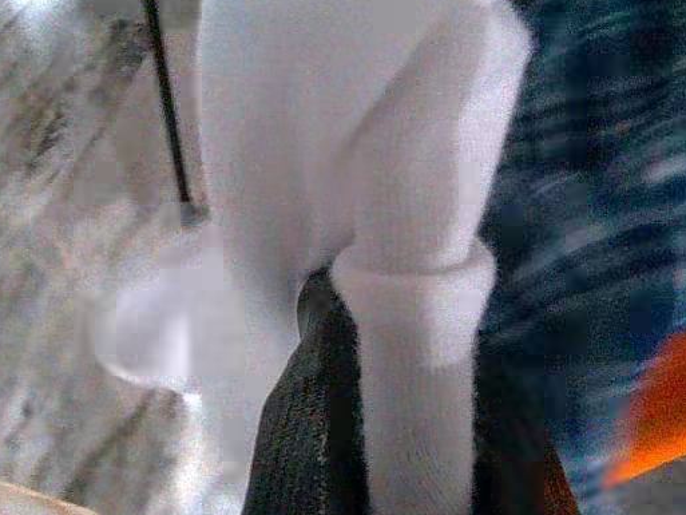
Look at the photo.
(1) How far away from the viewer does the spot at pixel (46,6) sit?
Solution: 103.6 centimeters
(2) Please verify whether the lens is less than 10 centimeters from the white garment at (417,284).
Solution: Yes
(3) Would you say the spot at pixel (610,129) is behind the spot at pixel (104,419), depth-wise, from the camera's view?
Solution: No
